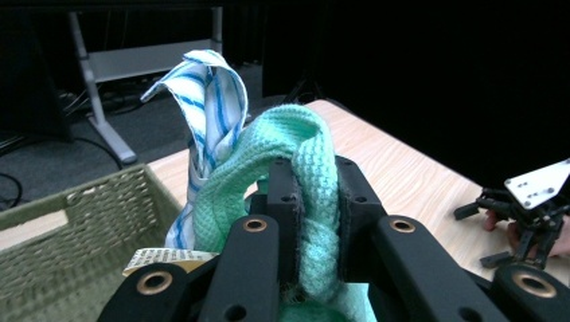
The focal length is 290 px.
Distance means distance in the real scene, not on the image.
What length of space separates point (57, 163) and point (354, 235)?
68.50 inches

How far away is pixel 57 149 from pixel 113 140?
1.006ft

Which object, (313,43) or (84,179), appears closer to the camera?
(84,179)

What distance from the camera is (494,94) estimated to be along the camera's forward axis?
1170mm

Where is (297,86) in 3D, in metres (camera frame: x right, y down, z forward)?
(0.087, -0.453, 1.782)

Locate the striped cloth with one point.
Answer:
(209,101)

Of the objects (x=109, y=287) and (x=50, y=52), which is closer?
(x=109, y=287)

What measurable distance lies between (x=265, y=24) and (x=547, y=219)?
1.50m

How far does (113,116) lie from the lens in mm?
1729

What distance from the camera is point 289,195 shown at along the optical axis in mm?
80

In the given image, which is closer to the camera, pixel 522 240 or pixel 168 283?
pixel 168 283

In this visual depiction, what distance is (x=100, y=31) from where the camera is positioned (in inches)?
61.85

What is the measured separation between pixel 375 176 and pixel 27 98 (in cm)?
134.7

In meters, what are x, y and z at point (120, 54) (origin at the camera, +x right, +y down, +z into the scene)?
(-0.873, -0.568, 1.544)

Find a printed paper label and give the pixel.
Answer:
[161,258]

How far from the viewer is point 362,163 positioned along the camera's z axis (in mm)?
604

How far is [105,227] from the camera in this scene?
0.34m

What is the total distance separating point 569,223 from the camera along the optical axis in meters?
0.43

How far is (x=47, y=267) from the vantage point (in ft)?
1.05
